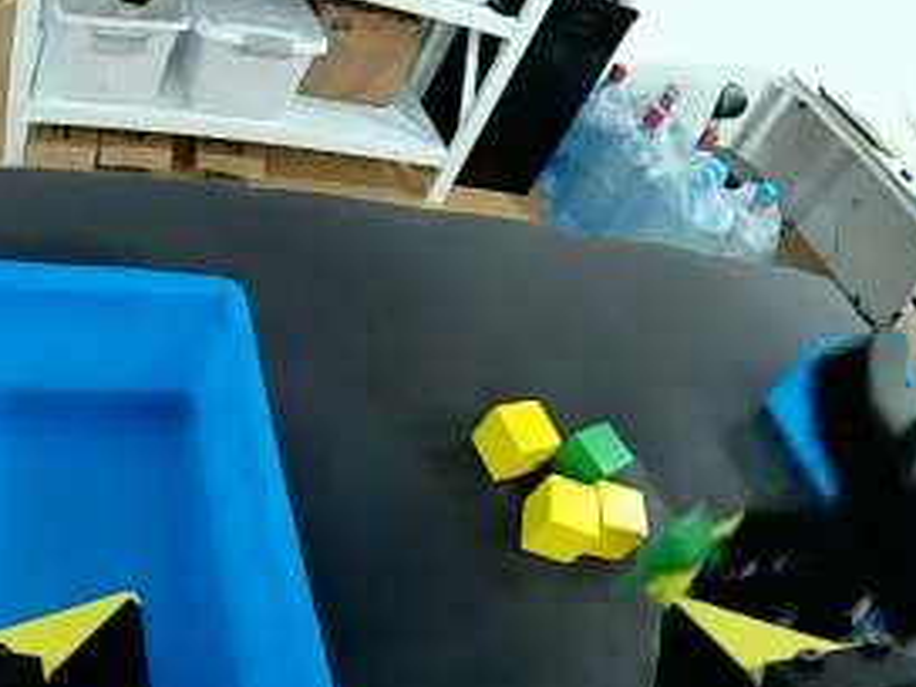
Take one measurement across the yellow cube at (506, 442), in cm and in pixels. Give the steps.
Actual size ≈ 4.4 cm
Edges: (479, 456), (552, 420)
Size in pixels = √((552 - 479)² + (456 - 420)²) = 81 px
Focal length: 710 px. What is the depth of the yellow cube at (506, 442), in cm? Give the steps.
Distance from the camera = focal length · actual size / size in pixels = 710 · 4.4 / 81 = 38.6 cm
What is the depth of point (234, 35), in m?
1.341
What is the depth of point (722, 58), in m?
2.404
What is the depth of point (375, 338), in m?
0.412
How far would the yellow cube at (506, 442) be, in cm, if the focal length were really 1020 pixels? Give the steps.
Distance from the camera = focal length · actual size / size in pixels = 1020 · 4.4 / 81 = 55.4 cm
